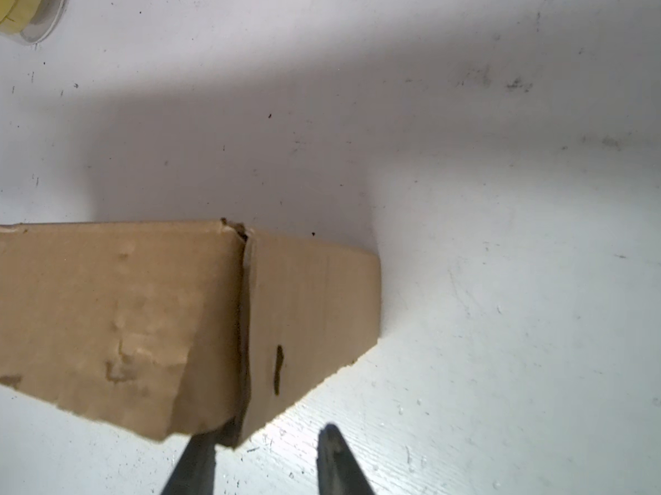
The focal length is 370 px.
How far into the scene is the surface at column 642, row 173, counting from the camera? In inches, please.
Close to 8.2 in.
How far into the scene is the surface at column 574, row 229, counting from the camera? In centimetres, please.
Estimated at 21.6 cm.
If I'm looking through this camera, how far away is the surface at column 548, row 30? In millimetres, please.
The depth is 220 mm.
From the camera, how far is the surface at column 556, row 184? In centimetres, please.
Close to 21.8 cm.
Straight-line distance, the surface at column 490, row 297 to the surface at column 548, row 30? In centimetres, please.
About 13.9 cm.
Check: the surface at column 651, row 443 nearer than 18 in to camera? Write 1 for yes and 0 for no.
1
